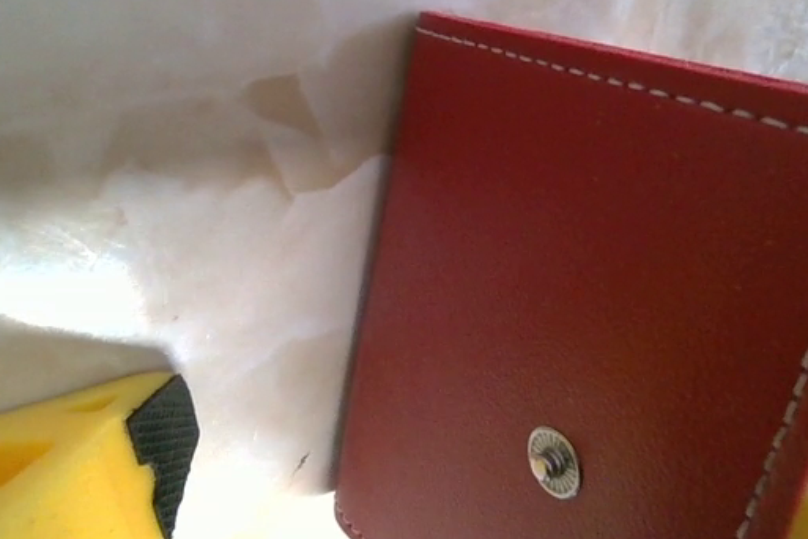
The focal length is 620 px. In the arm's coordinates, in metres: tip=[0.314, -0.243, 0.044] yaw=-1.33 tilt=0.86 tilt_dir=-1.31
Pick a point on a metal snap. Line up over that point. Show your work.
Metal snap: at (555, 460)
Where the gripper would land: (428, 406)
Error right in the image ≈ 0.002 m
Error up in the image ≈ 0.003 m
Image right, in the arm's axes = (cos(yaw), sin(yaw)) = (cos(-1.33), sin(-1.33)) = (0.238, -0.971)
Image up, in the arm's axes = (-sin(yaw), cos(yaw)) = (0.971, 0.238)
Move = error right * image right + error up * image up = 0.002 * (0.238, -0.971) + 0.003 * (0.971, 0.238) = (0.003, -0.001) m
Goal = tip + move = (0.314, -0.243) + (0.003, -0.001) = (0.317, -0.244) m
Distance to move = sqrt(0.003^2 + (-0.001)^2) = 0.003 m
Lined up before the move (within 0.02 m)? 0.003 < 0.02, so yes
